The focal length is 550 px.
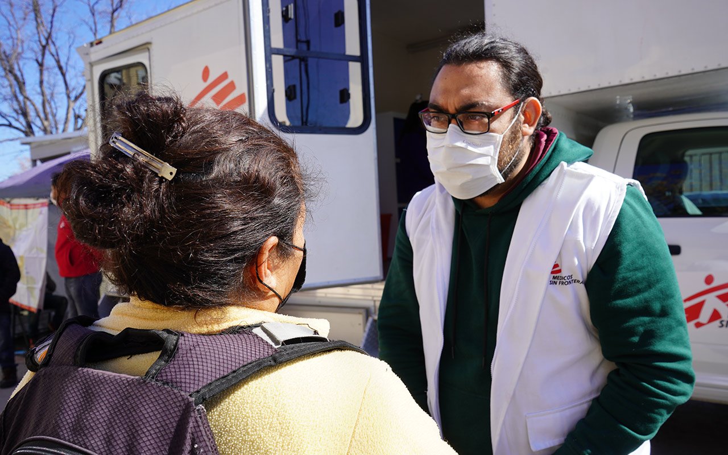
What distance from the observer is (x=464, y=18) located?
6355mm

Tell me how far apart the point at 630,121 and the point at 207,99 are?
289 centimetres

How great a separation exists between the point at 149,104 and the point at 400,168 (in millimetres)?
6030

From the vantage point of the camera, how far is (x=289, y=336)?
34.3 inches

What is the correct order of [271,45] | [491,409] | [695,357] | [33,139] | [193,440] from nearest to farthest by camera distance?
[193,440] < [491,409] < [695,357] < [271,45] < [33,139]

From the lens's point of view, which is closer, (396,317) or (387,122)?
(396,317)

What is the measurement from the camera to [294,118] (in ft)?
13.5

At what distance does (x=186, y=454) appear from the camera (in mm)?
714

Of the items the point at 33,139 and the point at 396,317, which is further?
the point at 33,139

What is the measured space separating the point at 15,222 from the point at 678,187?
801 cm

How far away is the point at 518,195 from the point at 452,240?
10.0 inches

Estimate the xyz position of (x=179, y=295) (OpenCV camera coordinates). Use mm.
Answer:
(-297, 110, 894)

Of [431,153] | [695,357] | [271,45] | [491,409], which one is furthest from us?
[271,45]

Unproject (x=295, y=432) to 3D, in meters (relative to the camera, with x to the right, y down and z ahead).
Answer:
(-0.09, 0.28, 0.76)

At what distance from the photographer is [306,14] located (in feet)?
13.7

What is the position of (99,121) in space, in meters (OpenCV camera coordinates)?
(-0.59, -0.24, 1.24)

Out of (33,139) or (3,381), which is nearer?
(3,381)

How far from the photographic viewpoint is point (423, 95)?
736cm

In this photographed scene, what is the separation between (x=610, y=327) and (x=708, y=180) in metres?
2.26

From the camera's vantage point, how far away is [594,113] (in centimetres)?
361

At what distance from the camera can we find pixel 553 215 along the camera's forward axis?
1.47 meters

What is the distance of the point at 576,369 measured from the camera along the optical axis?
57.2 inches

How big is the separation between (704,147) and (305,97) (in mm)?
2653
